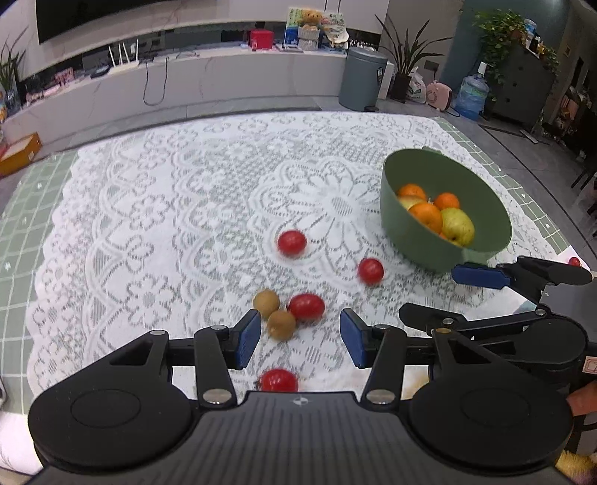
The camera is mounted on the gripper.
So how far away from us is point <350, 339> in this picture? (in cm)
About 12.3 centimeters
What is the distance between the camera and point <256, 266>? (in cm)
About 31.4 centimeters
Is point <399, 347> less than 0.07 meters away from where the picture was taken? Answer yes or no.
No
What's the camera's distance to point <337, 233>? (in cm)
About 35.8 centimeters
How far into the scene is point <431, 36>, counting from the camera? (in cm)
About 163.0 centimeters
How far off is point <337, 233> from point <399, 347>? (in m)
About 0.278 meters
